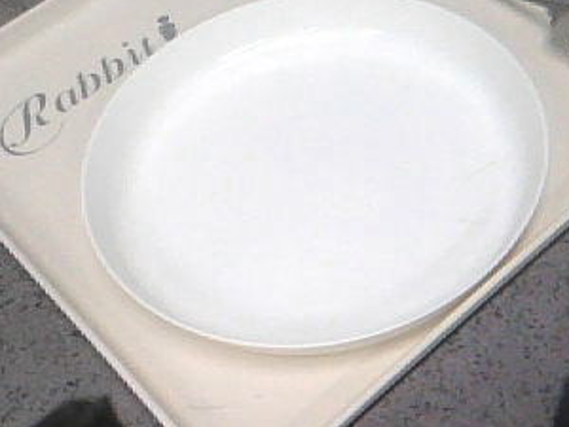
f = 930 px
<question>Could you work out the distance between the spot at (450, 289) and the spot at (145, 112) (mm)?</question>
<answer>157 mm</answer>
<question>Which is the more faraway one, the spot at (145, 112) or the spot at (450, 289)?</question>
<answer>the spot at (145, 112)</answer>
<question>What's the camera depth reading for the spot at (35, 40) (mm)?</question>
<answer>461 mm</answer>
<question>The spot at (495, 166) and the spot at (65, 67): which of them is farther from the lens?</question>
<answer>the spot at (65, 67)</answer>
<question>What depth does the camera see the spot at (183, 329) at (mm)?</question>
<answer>346 mm</answer>
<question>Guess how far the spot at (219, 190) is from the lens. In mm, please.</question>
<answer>382 mm</answer>
